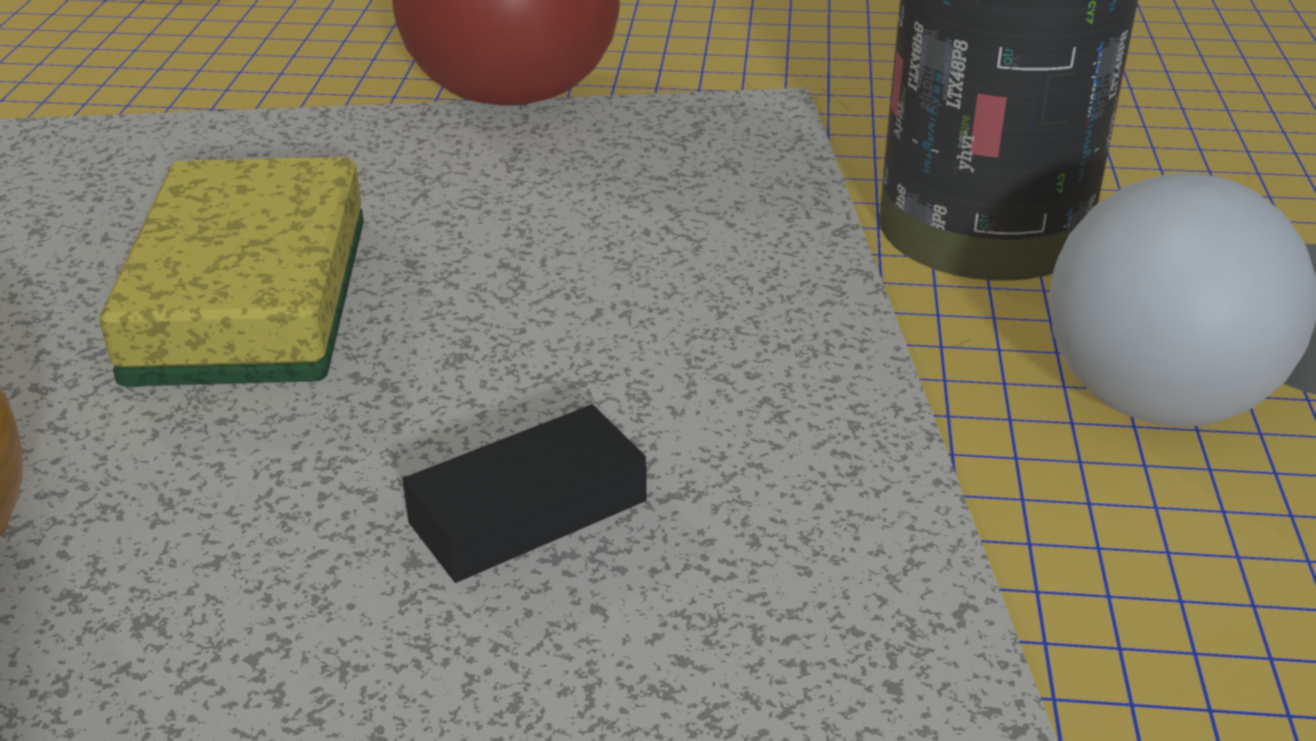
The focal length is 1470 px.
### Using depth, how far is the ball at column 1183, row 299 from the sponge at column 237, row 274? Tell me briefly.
It's about 25.3 cm.

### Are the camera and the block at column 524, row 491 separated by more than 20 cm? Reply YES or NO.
YES.

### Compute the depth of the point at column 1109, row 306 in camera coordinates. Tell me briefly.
Depth: 36.8 cm.

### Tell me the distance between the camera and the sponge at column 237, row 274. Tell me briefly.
Its depth is about 41.5 cm.

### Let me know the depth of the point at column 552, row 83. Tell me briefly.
I'd say 53.1 cm.

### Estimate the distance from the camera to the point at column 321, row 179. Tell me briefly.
I'd estimate 46.0 cm.

